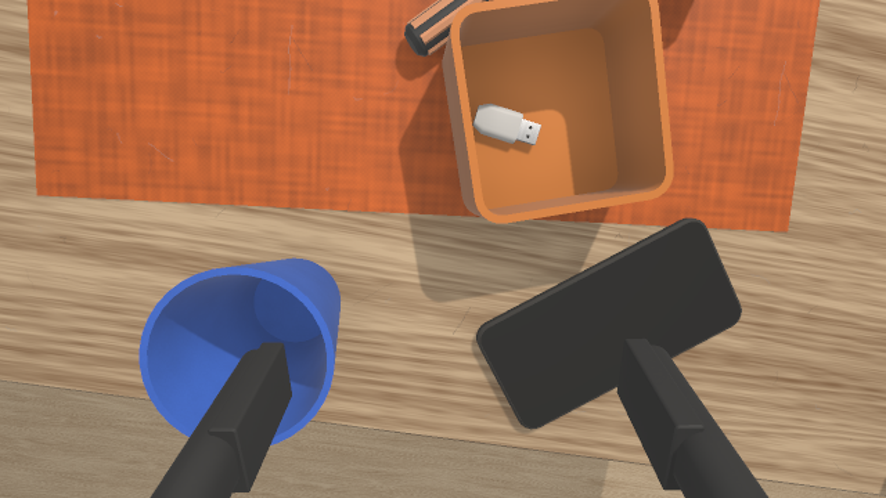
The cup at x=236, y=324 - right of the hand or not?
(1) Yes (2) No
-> (2) No
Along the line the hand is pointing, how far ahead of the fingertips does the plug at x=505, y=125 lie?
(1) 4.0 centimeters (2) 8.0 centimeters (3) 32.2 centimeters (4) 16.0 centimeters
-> (4) 16.0 centimeters
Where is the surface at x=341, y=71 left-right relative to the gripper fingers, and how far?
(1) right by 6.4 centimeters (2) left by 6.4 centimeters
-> (2) left by 6.4 centimeters
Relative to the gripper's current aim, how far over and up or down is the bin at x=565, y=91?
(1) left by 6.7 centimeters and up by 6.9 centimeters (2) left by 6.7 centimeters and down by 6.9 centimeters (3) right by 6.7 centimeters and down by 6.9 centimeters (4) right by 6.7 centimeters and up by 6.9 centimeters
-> (4) right by 6.7 centimeters and up by 6.9 centimeters
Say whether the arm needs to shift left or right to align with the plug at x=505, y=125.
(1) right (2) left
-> (1) right
